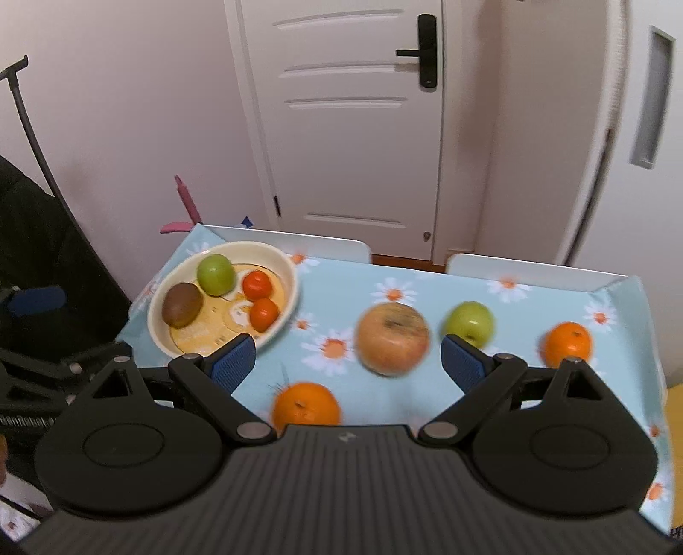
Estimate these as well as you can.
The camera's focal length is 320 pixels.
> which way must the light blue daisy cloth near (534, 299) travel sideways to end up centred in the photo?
Left
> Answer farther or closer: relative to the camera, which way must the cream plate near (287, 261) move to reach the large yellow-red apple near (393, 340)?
Closer
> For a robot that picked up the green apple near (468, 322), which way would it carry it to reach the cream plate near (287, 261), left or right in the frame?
Left
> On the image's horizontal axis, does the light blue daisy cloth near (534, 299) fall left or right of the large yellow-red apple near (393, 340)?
Right
